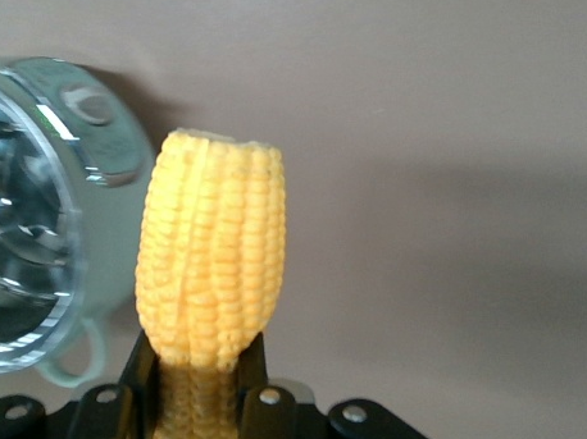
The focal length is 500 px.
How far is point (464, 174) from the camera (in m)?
0.367
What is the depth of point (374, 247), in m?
0.401
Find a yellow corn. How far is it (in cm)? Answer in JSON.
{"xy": [212, 242], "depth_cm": 13.6}
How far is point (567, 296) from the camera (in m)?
0.361
